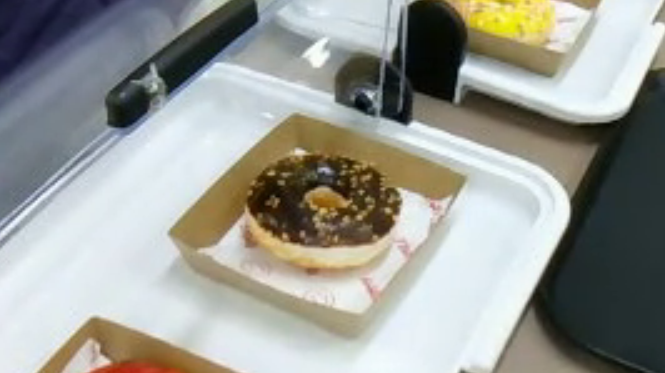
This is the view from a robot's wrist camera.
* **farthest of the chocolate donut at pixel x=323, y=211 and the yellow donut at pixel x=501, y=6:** yellow donut
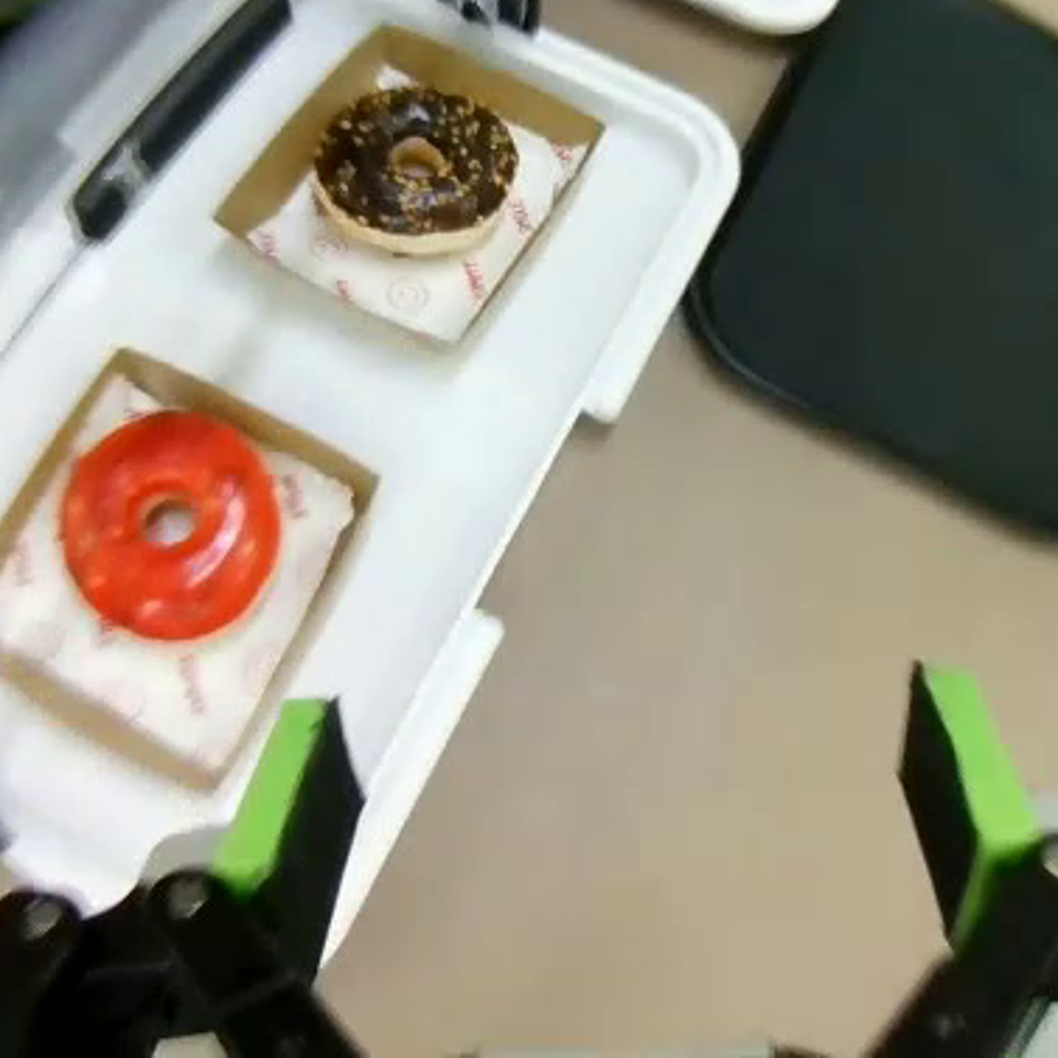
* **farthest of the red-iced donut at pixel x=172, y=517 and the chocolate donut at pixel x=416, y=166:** chocolate donut
